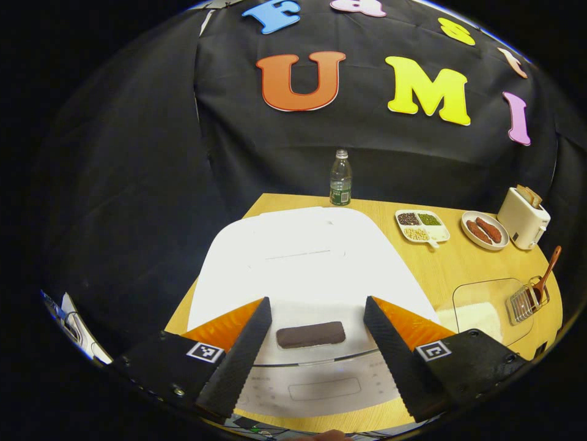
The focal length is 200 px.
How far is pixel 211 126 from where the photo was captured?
643 millimetres

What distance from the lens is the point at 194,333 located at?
0.293ft

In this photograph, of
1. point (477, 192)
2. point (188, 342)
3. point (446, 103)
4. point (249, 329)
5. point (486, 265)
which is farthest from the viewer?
point (477, 192)

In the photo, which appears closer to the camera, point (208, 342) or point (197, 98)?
point (208, 342)

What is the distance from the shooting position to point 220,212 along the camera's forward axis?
826 millimetres

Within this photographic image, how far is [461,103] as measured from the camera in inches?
14.41

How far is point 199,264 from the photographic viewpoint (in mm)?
789

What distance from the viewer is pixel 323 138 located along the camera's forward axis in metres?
0.610

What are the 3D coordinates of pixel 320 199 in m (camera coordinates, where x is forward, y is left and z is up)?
(0.672, -0.094, 0.084)

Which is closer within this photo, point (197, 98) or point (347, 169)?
point (347, 169)

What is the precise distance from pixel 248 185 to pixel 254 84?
0.464 m

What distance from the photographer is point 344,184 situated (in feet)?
1.584

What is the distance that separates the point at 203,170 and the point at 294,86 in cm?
48.9

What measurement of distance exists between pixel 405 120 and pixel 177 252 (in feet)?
3.300

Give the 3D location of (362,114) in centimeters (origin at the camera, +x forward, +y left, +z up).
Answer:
(52.8, -21.1, 39.9)

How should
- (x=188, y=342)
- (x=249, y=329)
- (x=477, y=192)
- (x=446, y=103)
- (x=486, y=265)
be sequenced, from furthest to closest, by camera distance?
(x=477, y=192) → (x=446, y=103) → (x=486, y=265) → (x=249, y=329) → (x=188, y=342)

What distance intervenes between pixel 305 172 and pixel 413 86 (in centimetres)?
54.3

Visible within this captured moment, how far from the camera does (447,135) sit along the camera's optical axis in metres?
0.469

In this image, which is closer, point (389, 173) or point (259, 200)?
point (389, 173)

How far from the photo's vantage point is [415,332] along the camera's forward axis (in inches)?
3.12

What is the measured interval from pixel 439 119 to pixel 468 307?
0.662m

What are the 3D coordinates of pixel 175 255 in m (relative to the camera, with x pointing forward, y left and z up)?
(0.682, 0.486, -0.156)

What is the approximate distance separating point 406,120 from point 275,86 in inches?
18.36
